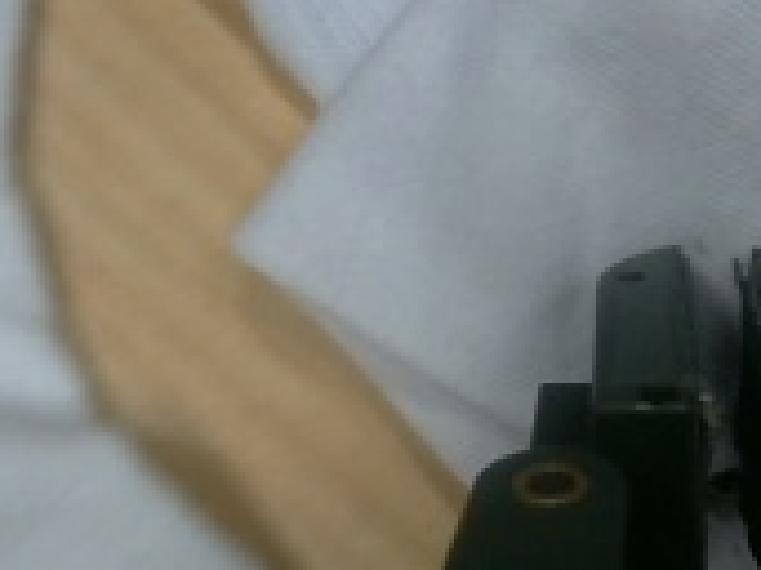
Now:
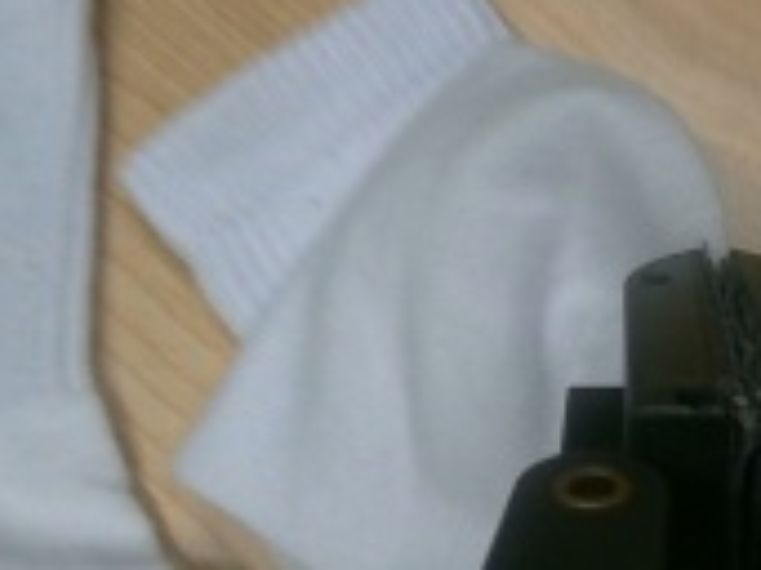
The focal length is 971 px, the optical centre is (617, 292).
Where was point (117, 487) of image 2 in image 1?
[39, 324]
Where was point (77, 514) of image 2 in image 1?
out of view
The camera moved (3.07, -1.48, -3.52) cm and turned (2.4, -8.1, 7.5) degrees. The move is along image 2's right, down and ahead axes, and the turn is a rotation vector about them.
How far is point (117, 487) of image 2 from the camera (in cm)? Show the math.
Same point in image 1: (39, 324)
Lens distortion: small
Corrected for the turn = (39, 324) rotated by (-2.4, 8.1, -7.5) degrees = (220, 423)
Parallax in x = 220 - 117 = 103 px
Pixels from centre = 220 - 617 = -397 px
Depth = (focal length * move right - pixels from centre * move ahead) / parallax = (971 * 3.07 - (-397) * (-3.52)) / 103 = (2980.97 - 1397.44) / 103 = 1583.53 / 103 = 15.4 cm
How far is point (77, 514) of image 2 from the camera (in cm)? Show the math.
Same point in image 1: out of view, so can't triangulate
Depth: about 15.2 cm
